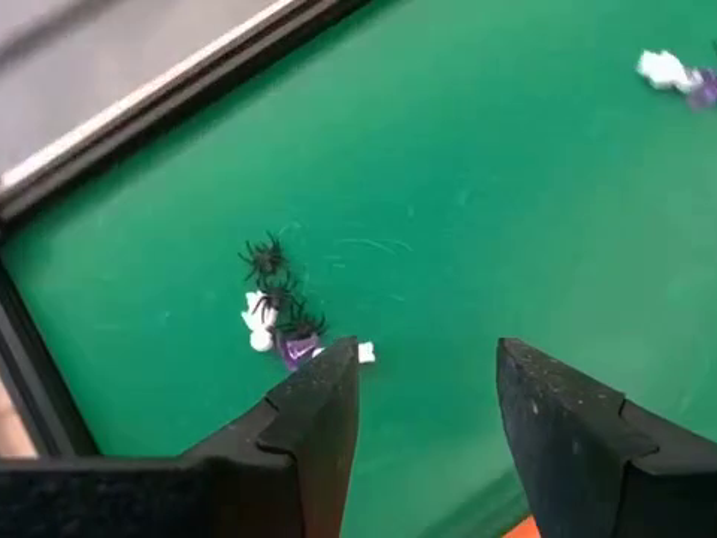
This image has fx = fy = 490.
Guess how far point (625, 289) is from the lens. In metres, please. About 0.274 metres
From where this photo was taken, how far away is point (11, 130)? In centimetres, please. About 37.2 centimetres
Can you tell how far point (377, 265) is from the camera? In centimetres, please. About 29.6 centimetres
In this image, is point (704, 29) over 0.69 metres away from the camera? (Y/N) N
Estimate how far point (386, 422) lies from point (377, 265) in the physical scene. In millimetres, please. About 93 millimetres
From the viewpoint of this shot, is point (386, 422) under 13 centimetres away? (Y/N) N
